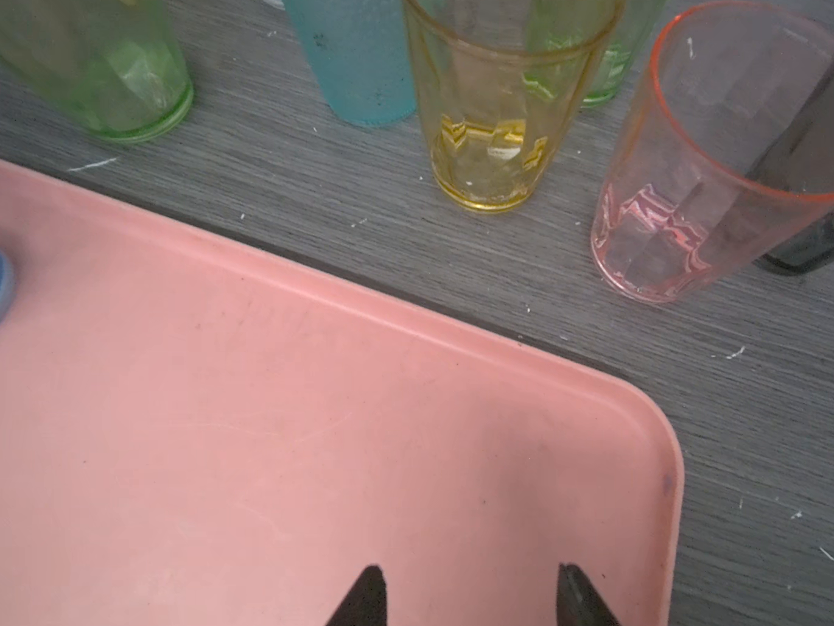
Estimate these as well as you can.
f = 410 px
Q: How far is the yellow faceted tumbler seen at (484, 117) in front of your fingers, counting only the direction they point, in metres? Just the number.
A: 0.121
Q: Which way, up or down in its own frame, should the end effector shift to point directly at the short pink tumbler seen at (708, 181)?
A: up
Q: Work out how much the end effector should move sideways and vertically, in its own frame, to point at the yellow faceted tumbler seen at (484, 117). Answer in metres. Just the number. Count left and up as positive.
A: -0.005, 0.092
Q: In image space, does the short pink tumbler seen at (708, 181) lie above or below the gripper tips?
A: above
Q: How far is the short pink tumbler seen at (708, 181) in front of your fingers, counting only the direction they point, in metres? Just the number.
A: 0.075
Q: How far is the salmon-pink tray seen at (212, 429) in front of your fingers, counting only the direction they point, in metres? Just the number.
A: 0.080
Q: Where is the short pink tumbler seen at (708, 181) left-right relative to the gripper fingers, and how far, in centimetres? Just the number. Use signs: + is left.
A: -7.5
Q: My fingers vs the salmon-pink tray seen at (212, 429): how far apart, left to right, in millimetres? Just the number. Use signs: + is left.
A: 109
